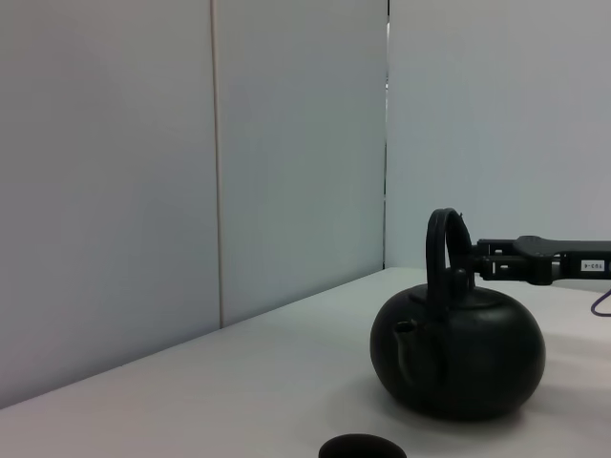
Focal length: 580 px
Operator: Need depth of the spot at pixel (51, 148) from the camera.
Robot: Somewhere near 48.8 cm.
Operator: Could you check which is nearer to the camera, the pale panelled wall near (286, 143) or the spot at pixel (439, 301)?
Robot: The spot at pixel (439, 301).
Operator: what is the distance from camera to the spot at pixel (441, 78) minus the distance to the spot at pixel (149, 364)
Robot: by 32.9 cm
